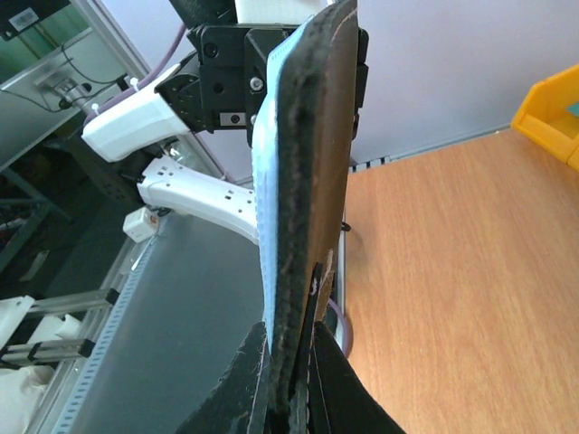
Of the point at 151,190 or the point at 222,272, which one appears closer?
the point at 151,190

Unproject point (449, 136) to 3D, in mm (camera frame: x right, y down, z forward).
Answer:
(324, -157, 708)

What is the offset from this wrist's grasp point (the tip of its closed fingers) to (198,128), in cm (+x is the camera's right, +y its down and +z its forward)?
(-8.7, -11.8, 25.4)

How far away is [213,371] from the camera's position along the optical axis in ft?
1.746

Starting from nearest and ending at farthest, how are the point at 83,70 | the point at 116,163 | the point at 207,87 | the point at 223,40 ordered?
1. the point at 223,40
2. the point at 207,87
3. the point at 116,163
4. the point at 83,70

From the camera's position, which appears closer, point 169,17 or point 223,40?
point 223,40

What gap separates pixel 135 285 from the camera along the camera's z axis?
763mm

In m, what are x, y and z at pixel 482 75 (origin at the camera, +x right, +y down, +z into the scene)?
(0.341, -0.242, 0.614)

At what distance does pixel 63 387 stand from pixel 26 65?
0.665 meters

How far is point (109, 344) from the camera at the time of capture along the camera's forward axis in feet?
2.209

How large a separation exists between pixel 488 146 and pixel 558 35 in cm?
19.3

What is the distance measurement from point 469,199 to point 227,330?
1.407ft

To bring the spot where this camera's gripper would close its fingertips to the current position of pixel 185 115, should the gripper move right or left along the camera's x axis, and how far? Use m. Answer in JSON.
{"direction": "left", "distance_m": 0.098}

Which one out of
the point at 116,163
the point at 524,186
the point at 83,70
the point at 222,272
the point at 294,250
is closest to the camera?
the point at 294,250

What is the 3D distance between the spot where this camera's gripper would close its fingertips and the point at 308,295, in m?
0.031

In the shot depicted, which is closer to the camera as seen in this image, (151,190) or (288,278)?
(288,278)

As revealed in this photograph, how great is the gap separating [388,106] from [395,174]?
140 millimetres

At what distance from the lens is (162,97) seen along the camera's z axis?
0.338 metres

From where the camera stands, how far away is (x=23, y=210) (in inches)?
126.77

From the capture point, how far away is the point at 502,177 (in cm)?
53.8

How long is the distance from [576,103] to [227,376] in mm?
690

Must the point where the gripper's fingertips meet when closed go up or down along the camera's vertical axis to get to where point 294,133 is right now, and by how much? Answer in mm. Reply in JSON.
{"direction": "up", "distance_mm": 47}

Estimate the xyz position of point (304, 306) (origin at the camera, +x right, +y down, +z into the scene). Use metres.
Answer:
(0.003, 0.018, 0.069)

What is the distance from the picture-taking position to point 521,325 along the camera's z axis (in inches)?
15.47

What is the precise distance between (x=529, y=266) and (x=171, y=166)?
0.483m

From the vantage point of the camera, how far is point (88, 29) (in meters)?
0.740

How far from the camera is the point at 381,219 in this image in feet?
1.936
